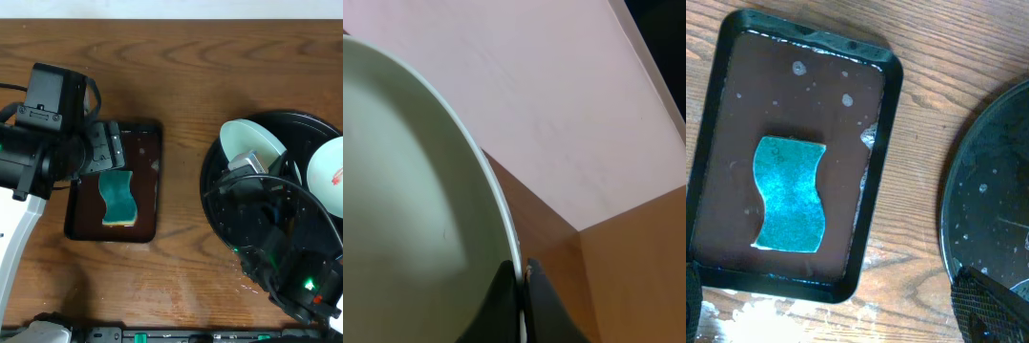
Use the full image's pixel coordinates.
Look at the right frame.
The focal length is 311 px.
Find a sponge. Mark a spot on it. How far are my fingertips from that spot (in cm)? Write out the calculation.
Where the fingertips would meet: pixel (823, 281), depth ≈ 9.5 cm
Sponge: pixel (792, 195), depth ≈ 34.3 cm
Forward = object depth - fingertip depth = 34.3 - 9.5 = 24.8 cm
Right of the fingertips ≈ -3.8 cm
Down from the fingertips ≈ -0.7 cm
Total distance = √(forward² + right² + down²) = √(24.8² + (-3.8)² + (-0.7)²) = 25.1 cm
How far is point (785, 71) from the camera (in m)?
0.339
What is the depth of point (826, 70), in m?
0.346
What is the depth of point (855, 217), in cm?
36.0
